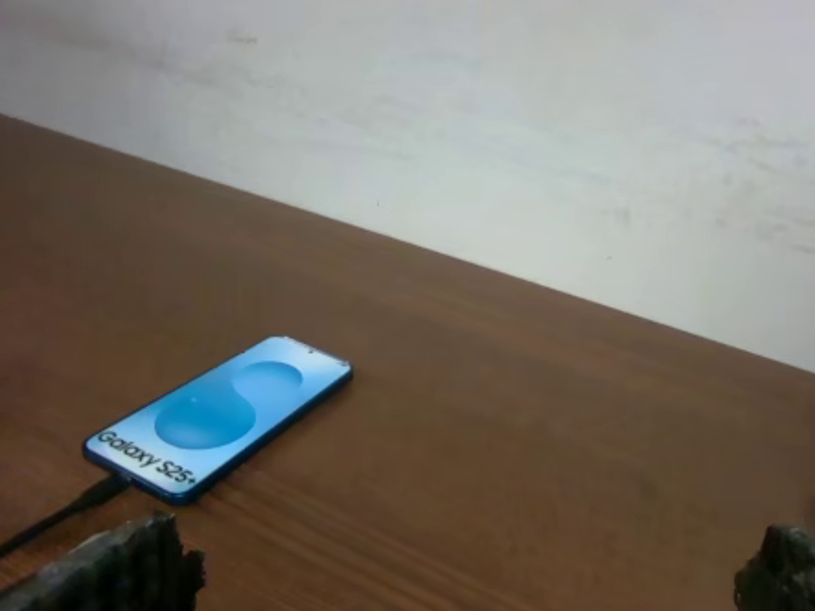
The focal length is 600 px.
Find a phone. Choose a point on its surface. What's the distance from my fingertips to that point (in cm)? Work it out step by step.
Where the fingertips would meet: at (473, 548), depth: about 9.5 cm
Phone: at (183, 440), depth: about 34.1 cm
Forward = object depth - fingertip depth = 34.1 - 9.5 = 24.6 cm
Right of the fingertips: about -16.7 cm
Down from the fingertips: about 2.9 cm
Straight-line distance = sqrt(forward^2 + right^2 + down^2) = sqrt(24.6^2 + (-16.7)^2 + 2.9^2) = 29.9 cm
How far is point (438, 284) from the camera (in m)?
0.61
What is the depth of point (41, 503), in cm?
29.7
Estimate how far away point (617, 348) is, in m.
0.55
